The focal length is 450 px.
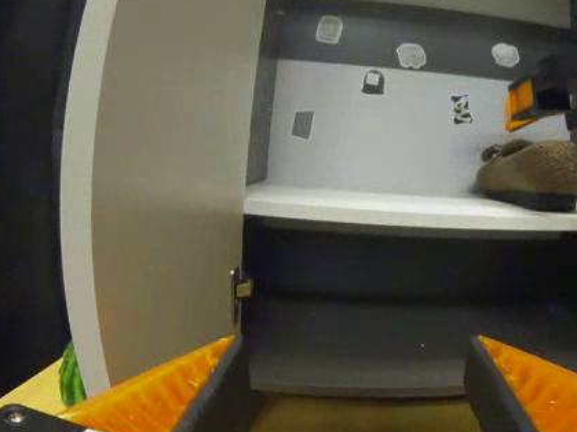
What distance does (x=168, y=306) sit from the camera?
0.22 metres

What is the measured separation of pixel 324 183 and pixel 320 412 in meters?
0.36

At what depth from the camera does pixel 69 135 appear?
138 millimetres

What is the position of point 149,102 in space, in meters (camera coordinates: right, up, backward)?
(-0.061, 0.052, -0.176)

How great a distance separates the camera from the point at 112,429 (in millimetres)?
94

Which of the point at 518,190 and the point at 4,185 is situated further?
the point at 4,185

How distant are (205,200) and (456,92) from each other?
18.84 inches

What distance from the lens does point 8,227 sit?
0.57 metres

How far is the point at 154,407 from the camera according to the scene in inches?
4.30

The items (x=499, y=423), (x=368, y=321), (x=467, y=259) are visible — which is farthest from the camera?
(x=467, y=259)

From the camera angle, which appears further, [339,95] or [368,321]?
[339,95]

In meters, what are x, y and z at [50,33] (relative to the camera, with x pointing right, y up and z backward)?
(-0.414, 0.317, -0.599)

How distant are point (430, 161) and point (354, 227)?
161mm

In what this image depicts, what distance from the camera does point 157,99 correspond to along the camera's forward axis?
183 millimetres

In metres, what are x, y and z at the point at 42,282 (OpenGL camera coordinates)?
(-0.417, -0.142, -0.653)

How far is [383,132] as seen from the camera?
620 millimetres

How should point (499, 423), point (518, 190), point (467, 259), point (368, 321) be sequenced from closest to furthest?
point (499, 423) < point (518, 190) < point (368, 321) < point (467, 259)

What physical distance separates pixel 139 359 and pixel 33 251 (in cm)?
56.8

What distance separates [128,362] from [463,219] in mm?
304

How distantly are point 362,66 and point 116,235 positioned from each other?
1.758 feet

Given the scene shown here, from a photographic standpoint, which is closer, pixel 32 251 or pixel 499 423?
pixel 499 423

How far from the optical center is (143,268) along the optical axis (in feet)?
0.63

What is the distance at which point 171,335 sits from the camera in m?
0.23
